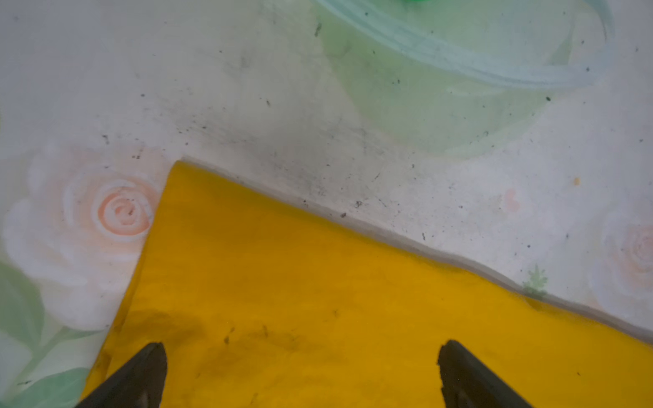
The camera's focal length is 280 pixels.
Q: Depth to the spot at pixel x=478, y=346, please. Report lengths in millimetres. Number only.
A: 206
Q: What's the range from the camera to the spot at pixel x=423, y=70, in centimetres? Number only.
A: 19.0
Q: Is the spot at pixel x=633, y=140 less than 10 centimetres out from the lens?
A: nope
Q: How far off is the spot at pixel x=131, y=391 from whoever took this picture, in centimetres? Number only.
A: 7.3
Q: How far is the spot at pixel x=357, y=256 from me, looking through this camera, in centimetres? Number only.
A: 18.0
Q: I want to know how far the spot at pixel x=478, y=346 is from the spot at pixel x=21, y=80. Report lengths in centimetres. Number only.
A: 31.2
